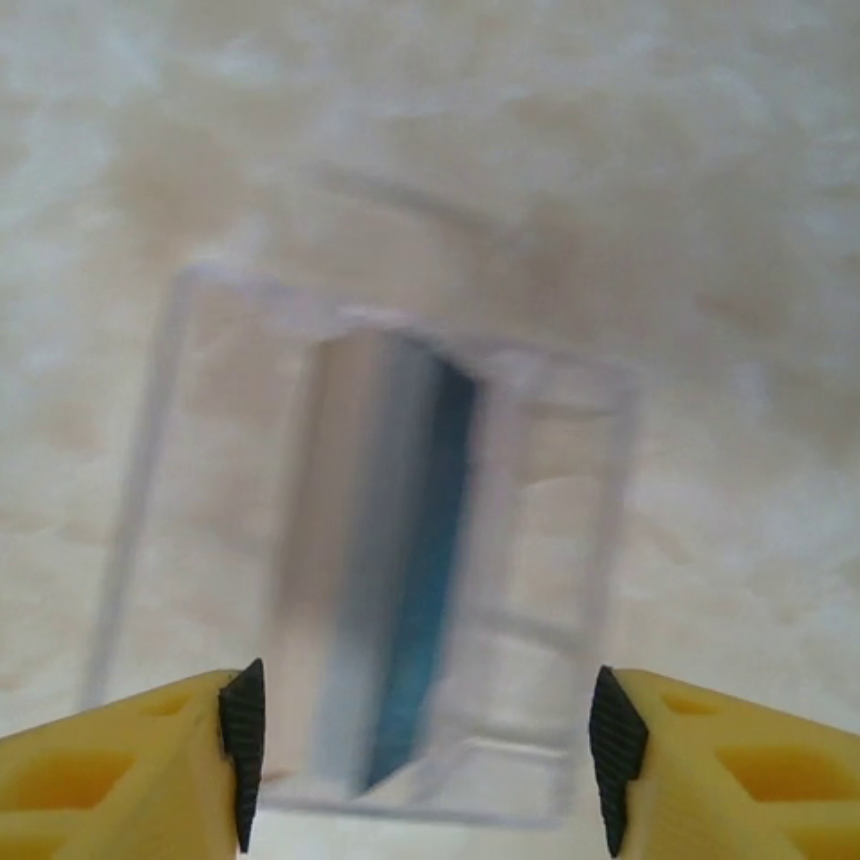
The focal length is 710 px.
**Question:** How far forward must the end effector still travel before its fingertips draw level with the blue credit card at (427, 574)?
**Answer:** 0.094 metres.

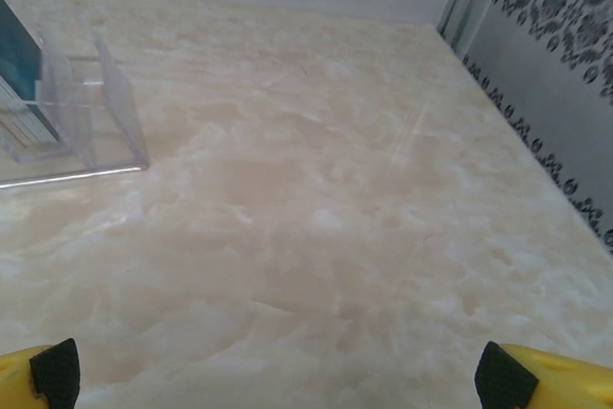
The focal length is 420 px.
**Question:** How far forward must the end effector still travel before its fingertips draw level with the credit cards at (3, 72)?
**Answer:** 0.148 metres.

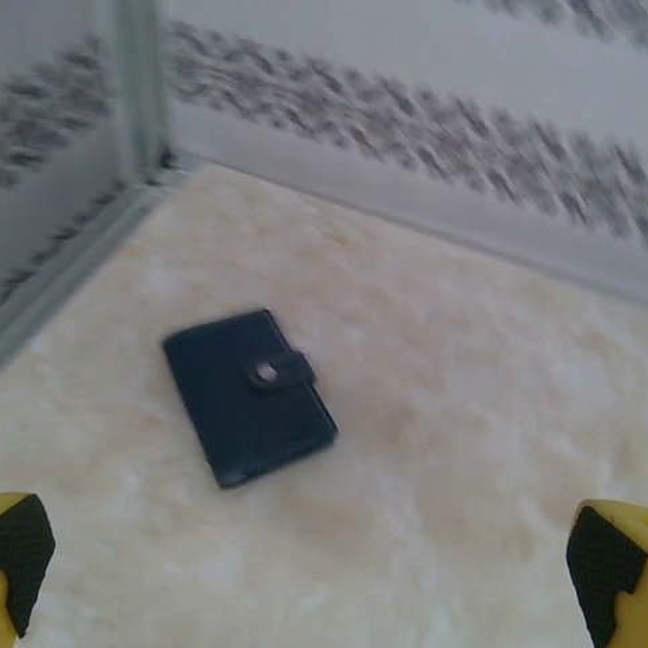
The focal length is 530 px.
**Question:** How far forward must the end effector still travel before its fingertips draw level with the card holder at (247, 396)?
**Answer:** 0.198 metres.

